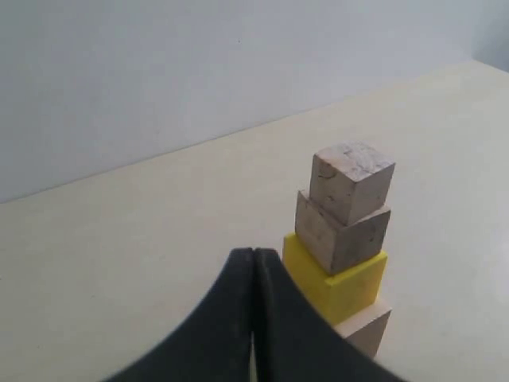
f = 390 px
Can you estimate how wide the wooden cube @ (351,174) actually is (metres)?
Approx. 0.062 metres

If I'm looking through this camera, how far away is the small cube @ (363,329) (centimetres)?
Approx. 33.7 centimetres

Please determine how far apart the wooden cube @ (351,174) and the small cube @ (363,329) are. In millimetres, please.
Approx. 159 millimetres

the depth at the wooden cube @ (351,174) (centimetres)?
Approx. 25.6 centimetres

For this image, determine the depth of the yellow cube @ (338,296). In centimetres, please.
Approx. 30.9 centimetres

